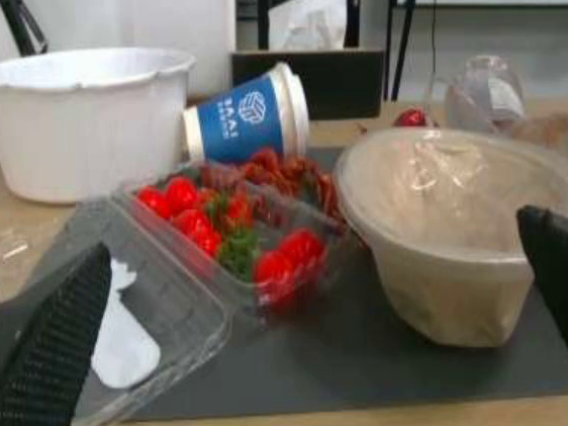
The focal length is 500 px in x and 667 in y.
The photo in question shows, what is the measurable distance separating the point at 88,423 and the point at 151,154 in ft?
0.893

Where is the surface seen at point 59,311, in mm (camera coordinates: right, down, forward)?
(-43, 14, 93)

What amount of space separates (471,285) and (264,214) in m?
0.173

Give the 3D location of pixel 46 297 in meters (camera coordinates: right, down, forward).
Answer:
(-0.045, 0.012, 0.093)

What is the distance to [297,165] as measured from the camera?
1.541ft

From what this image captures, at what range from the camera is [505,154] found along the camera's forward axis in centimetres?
35.1

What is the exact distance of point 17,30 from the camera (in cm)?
61.5

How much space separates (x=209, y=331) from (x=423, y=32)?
282.1 cm

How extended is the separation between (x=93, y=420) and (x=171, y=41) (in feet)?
1.903

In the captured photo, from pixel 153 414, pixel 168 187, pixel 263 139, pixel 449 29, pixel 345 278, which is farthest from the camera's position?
pixel 449 29

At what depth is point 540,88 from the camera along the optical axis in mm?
2985

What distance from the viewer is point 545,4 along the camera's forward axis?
2575 mm

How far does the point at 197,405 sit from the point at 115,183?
256 millimetres

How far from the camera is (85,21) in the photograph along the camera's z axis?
750mm

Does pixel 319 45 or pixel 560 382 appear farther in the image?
pixel 319 45

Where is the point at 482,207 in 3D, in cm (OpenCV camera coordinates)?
(13.5, -0.3, 33.7)

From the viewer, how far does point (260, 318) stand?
0.969 feet

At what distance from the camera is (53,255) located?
1.157ft

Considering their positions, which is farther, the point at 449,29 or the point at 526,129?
the point at 449,29

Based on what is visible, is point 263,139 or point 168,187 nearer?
point 168,187

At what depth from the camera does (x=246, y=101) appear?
1.560ft

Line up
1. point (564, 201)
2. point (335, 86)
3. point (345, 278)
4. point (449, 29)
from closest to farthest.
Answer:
point (564, 201) → point (345, 278) → point (335, 86) → point (449, 29)

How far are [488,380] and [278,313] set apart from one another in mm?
119
